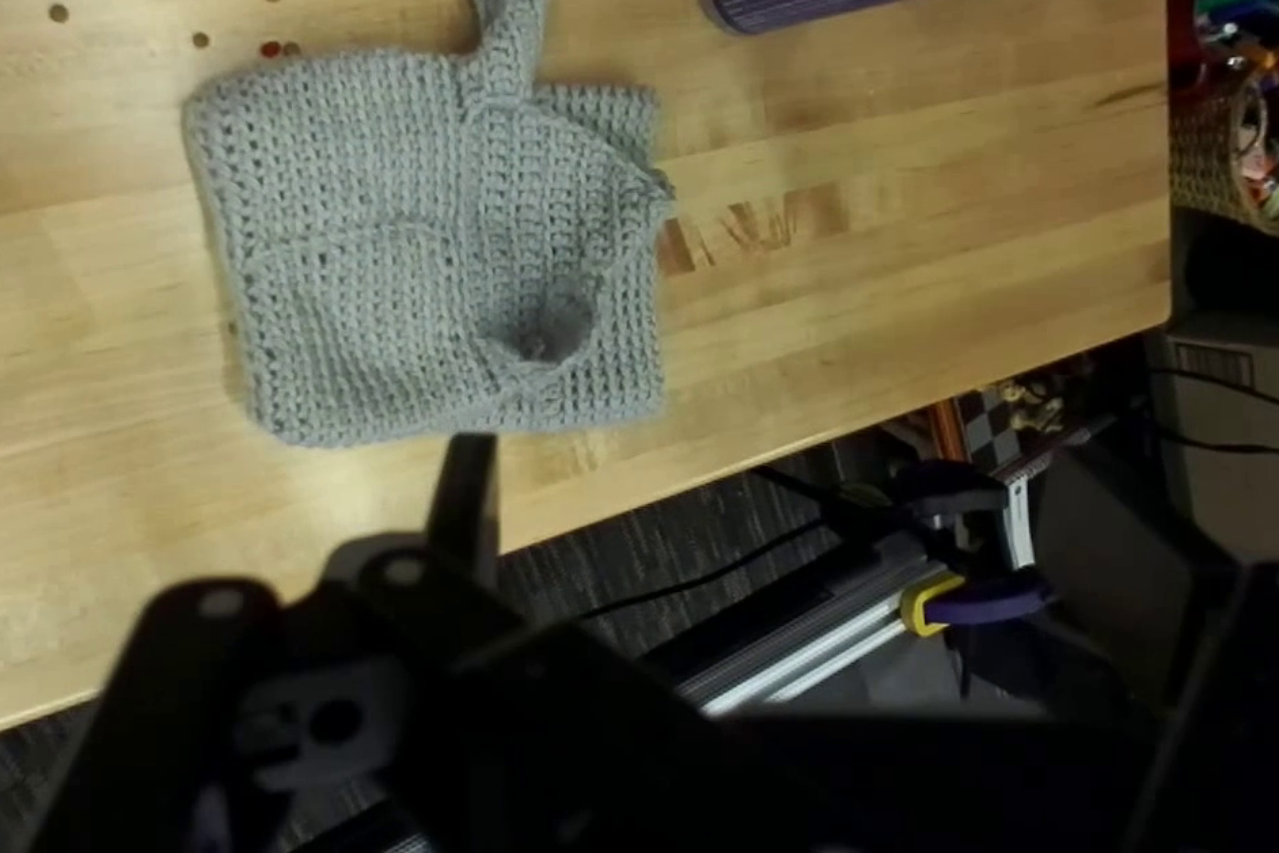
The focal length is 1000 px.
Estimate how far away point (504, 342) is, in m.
0.39
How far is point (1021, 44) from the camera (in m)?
0.53
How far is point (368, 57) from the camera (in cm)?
36.5
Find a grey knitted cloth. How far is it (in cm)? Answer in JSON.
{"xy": [360, 241], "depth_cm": 36.4}
